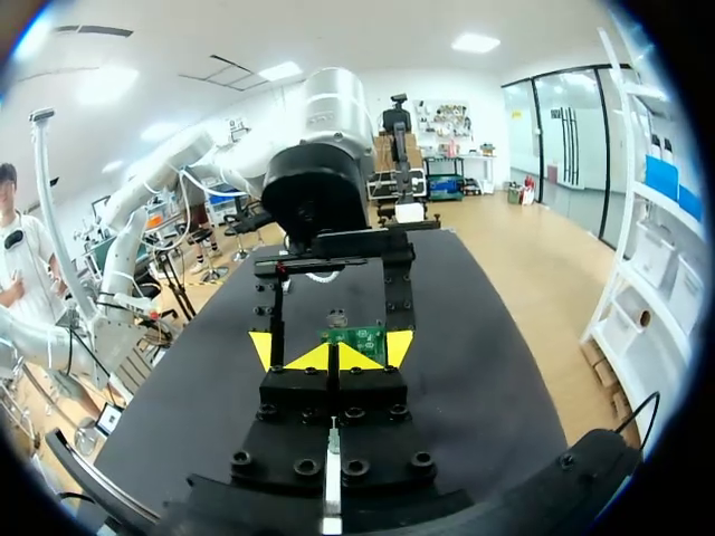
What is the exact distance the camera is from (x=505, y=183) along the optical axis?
11.990 feet

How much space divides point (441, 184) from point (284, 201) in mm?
3822

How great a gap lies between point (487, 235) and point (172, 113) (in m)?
5.491

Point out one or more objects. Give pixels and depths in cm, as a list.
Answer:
- card (355, 338): 19.5 cm

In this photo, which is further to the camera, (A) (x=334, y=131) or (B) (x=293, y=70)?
(B) (x=293, y=70)

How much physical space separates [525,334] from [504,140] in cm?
402.6

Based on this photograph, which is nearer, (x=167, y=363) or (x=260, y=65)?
(x=167, y=363)

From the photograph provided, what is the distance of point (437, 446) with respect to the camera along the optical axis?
18.8 cm

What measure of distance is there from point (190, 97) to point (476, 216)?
4.936 meters

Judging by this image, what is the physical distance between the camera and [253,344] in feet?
1.288

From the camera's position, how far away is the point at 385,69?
117.39 inches

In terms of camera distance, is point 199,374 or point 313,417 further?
point 199,374

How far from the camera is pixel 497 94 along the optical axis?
9.331ft

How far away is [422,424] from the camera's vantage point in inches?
8.64

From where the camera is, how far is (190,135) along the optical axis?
469 mm

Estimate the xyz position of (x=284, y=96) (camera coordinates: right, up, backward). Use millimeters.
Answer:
(-1046, 2935, -3390)

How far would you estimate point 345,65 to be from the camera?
2.910m

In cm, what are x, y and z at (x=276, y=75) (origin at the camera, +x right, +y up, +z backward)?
(-111.0, 310.4, -293.6)
